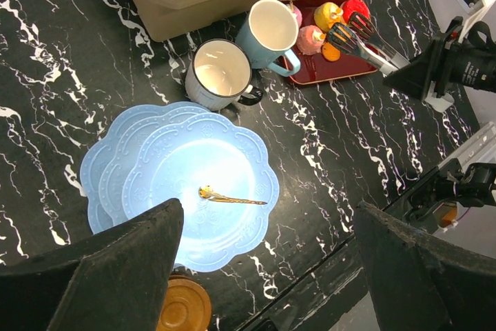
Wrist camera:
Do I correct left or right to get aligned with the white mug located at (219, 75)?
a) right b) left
b)
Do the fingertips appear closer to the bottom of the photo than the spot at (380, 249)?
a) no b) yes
a)
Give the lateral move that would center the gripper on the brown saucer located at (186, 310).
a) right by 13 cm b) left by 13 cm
b)
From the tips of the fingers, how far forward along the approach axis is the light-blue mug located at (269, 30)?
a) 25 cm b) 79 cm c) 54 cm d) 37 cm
d)
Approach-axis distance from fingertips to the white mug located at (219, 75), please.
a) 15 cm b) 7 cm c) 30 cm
c)
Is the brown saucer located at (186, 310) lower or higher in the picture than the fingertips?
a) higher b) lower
b)
